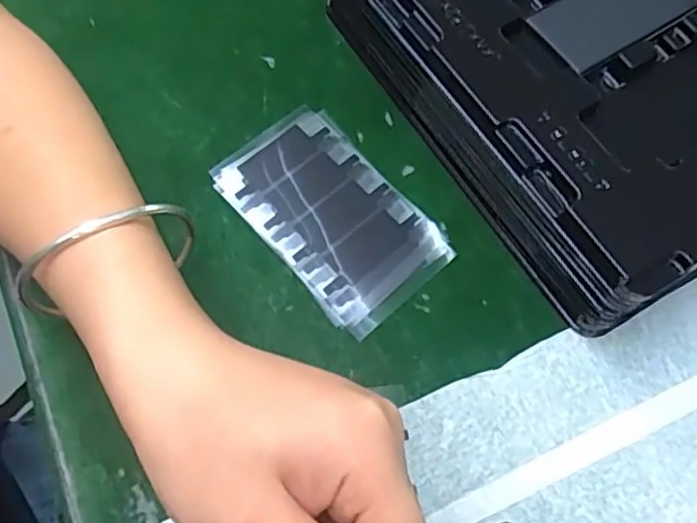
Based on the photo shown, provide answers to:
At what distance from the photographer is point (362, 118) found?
1.085 feet

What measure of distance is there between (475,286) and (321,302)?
69 millimetres

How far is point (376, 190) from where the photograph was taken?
316 mm

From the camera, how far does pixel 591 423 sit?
0.279 metres

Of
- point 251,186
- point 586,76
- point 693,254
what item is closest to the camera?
point 693,254

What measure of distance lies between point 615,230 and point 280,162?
154mm

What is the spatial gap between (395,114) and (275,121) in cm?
6.0

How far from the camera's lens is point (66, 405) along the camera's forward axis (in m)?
0.273

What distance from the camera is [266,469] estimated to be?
0.581 feet

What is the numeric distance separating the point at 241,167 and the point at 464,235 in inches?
4.38

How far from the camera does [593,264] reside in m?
0.258

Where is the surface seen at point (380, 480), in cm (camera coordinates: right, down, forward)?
(0.8, 5.7, 17.9)

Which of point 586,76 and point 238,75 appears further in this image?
point 238,75

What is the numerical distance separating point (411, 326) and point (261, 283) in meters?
0.069

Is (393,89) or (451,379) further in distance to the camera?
(393,89)

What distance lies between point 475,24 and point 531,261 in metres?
0.106

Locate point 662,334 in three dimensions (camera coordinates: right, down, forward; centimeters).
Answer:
(13.5, 3.1, 29.3)

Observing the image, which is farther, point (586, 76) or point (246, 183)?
point (246, 183)

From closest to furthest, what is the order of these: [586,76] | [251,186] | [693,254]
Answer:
1. [693,254]
2. [586,76]
3. [251,186]

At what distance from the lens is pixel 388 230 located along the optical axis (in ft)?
1.008

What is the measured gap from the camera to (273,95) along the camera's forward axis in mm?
336

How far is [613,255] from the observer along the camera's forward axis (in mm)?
250

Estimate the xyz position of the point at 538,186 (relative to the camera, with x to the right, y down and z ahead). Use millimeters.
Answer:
(75, -30, 264)
